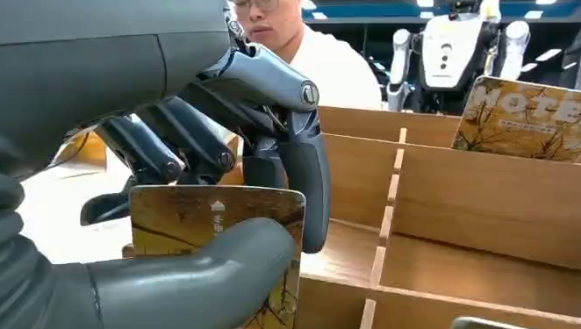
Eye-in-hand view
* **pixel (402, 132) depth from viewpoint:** 10 inches
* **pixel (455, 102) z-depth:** 68 inches
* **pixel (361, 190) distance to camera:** 9 inches
